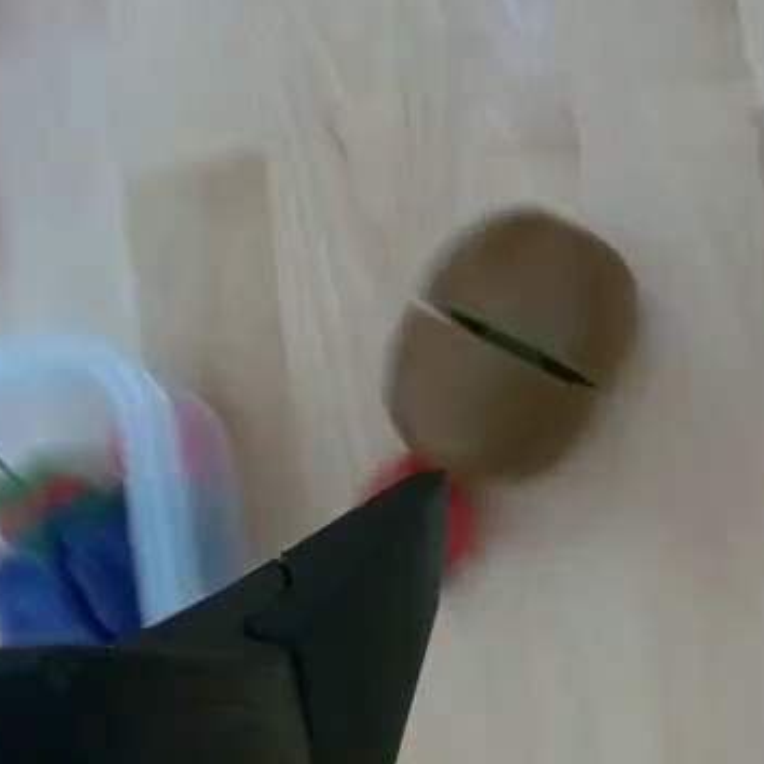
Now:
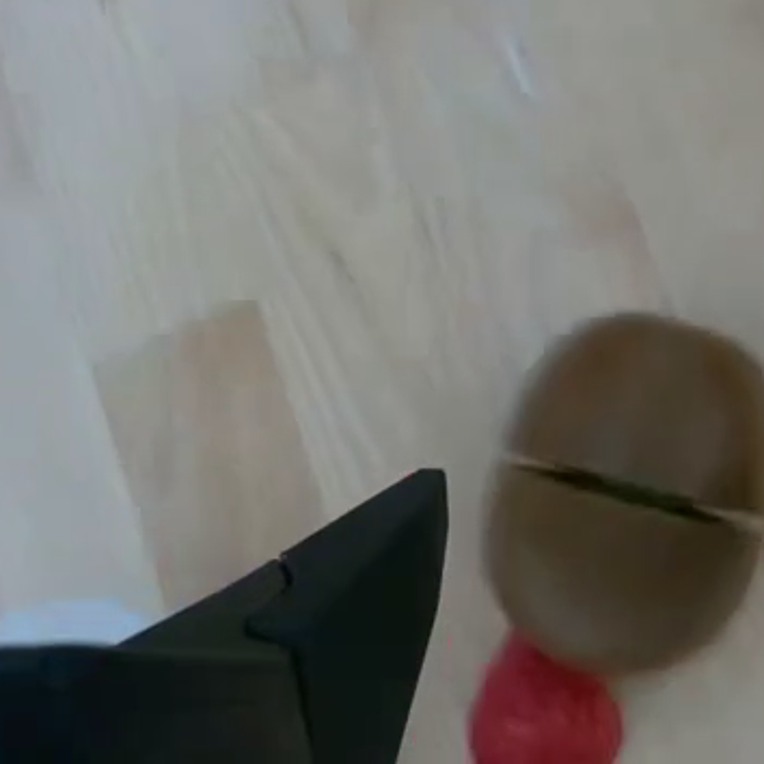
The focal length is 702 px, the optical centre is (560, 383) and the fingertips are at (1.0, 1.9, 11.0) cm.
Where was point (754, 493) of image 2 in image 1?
[602, 360]
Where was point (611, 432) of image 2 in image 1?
[503, 297]
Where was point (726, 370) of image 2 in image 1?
[600, 268]
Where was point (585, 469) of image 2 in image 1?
[475, 318]
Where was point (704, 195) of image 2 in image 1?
[634, 133]
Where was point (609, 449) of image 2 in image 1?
[498, 309]
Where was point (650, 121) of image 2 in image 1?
[607, 65]
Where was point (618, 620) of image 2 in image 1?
[485, 441]
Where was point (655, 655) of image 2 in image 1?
[512, 473]
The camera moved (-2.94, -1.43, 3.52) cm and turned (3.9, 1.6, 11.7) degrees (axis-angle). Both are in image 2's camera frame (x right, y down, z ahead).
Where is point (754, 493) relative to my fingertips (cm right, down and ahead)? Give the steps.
In image 1: (602, 360)
Lens distortion: small
Without the rotation = (602, 360) rotated by (-3.9, -1.6, -11.7) degrees = (582, 401)
Shift in x = 582 - 754 = -172 px
Pixels from centre = 582 - 560 = 22 px
Depth = (focal length * move right - pixels from centre * move ahead) / shift = (702 * (-2.94) - 22 * 3.52) / (-172) = (-2063.88 - 77.44) / (-172) = -2141.32 / (-172) = 12.4 cm
Right of the camera = (x - centre x) * depth / focal length = (754 - 560) * 12.4 / 702 = 3.4 cm
Down from the camera = (y - centre y) * depth / focal length = (493 - 383) * 12.4 / 702 = 1.9 cm
Offset = (right, down, depth) - fingertips = (3.4, 1.9, 12.4) - (1.0, 1.9, 11.0) = (2.4, 0.0, 1.4) cm
Between the fingers? maybe
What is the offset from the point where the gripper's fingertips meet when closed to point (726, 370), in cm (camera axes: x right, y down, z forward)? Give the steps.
In image 1: (600, 268)
Lens distortion: small
Without the rotation = (600, 268) rotated by (-3.9, -1.6, -11.7) degrees = (561, 313)
Shift in x = 561 - 726 = -165 px
Pixels from centre = 561 - 560 = 1 px
Depth = (focal length * move right - pixels from centre * move ahead) / shift = (702 * (-2.94) - 1 * 3.52) / (-165) = (-2063.88 - 3.52) / (-165) = -2067.4 / (-165) = 12.5 cm
Right of the camera = (x - centre x) * depth / focal length = (726 - 560) * 12.5 / 702 = 3.0 cm
Down from the camera = (y - centre y) * depth / focal length = (370 - 383) * 12.5 / 702 = -0.2 cm
Offset = (right, down, depth) - fingertips = (3.0, -0.2, 12.5) - (1.0, 1.9, 11.0) = (2.0, -2.1, 1.5) cm
Between the fingers? no
